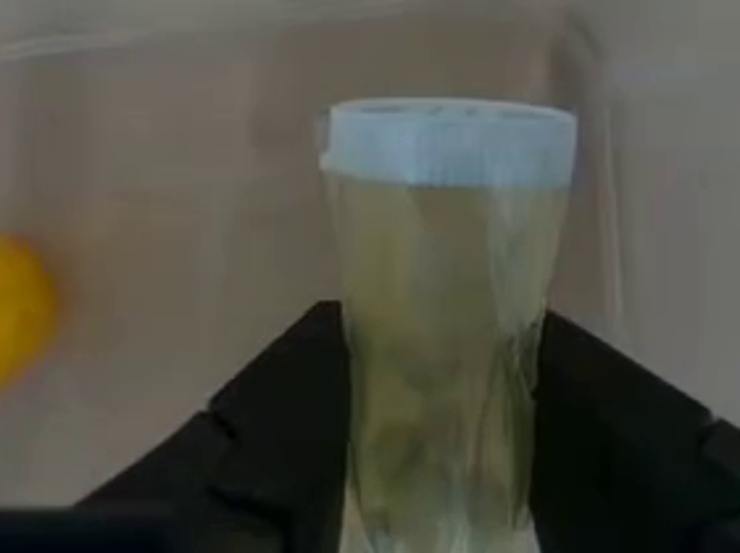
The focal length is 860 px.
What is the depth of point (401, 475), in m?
0.095
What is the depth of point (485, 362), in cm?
9.3
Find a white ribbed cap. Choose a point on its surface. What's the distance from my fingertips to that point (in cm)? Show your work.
Where the fingertips would meet: pixel (445, 357), depth ~ 11.0 cm
White ribbed cap: pixel (422, 143), depth ~ 8.9 cm
Forward = object depth - fingertip depth = 8.9 - 11.0 = -2.1 cm
Right of the fingertips ~ -0.4 cm
Down from the fingertips ~ -2.6 cm
Straight-line distance = sqrt(forward**2 + right**2 + down**2) = sqrt((-2.1)**2 + (-0.4)**2 + (-2.6)**2) = 3.4 cm
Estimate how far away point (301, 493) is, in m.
0.066
